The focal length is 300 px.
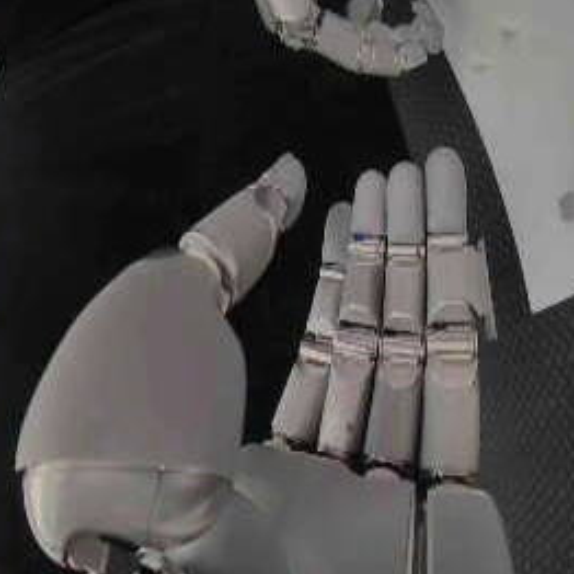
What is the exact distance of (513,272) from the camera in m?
0.202

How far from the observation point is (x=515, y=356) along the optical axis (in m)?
0.204

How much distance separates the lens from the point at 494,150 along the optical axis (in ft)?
0.668

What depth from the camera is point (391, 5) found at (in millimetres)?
338

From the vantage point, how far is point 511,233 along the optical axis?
200mm

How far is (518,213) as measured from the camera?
0.188 m

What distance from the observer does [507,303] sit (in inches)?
8.36
